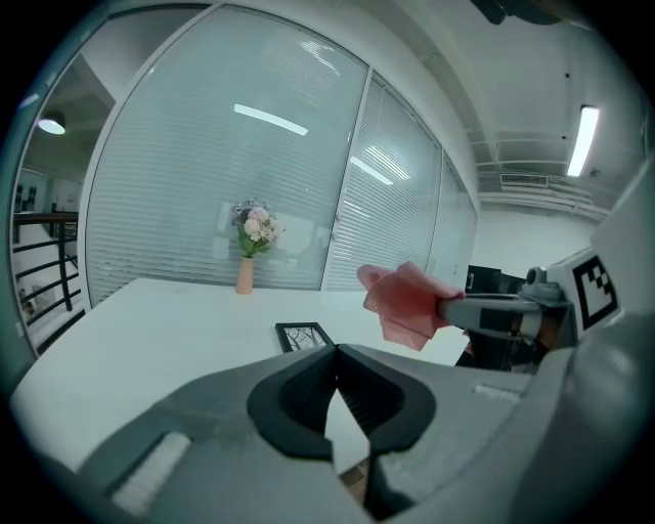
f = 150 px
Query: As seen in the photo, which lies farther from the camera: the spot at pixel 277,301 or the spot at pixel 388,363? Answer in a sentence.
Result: The spot at pixel 277,301 is further away.
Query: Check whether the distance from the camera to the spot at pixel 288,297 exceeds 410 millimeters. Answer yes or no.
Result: Yes.
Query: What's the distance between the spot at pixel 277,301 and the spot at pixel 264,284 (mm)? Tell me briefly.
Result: About 150 millimeters, straight-line.
